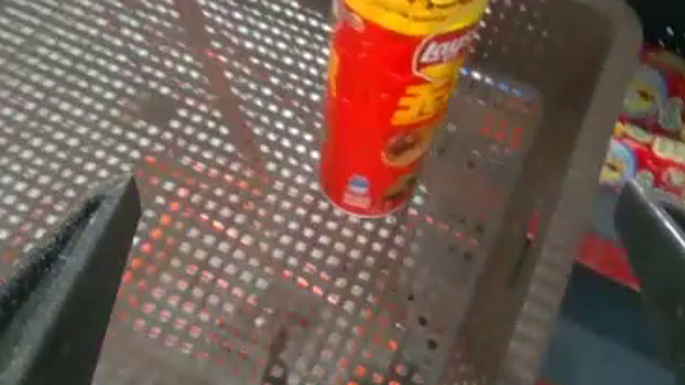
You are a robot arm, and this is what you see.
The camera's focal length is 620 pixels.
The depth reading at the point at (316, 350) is 14.0 inches.
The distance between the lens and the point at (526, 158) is 16.8 inches.
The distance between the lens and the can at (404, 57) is 10.1 inches.
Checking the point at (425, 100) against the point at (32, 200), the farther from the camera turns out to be the point at (32, 200).
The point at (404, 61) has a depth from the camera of 10.2 inches.
